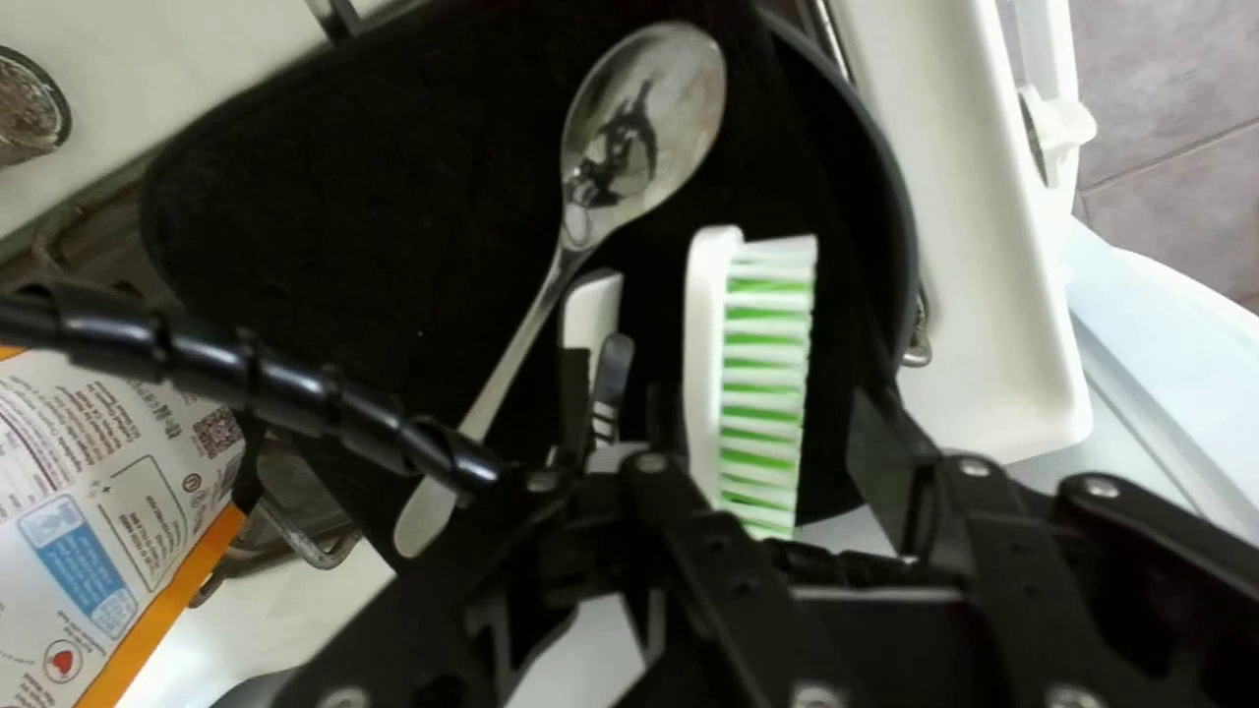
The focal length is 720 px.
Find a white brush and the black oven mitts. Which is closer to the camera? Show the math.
White brush: at (702, 365), depth: about 16.5 cm
Black oven mitts: at (324, 225), depth: about 18.9 cm
Comparison: 16.5 < 18.9
Answer: white brush
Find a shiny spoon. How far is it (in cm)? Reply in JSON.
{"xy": [645, 118], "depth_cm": 17.3}
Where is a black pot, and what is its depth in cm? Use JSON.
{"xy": [890, 198], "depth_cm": 17.5}
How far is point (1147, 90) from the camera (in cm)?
103.7
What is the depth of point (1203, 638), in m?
0.10
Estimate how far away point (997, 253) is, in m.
0.29
